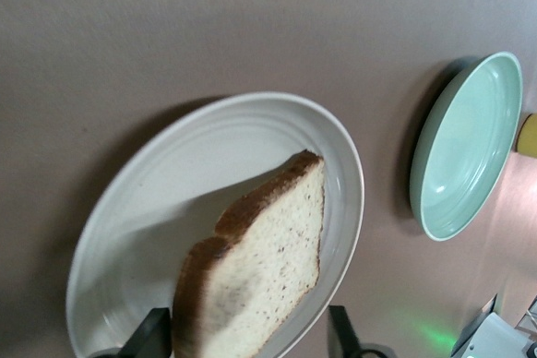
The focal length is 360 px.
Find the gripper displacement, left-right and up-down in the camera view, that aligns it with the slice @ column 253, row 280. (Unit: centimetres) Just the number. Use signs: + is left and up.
0.0, 1.4

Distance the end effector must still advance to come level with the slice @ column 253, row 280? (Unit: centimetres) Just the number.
1.5

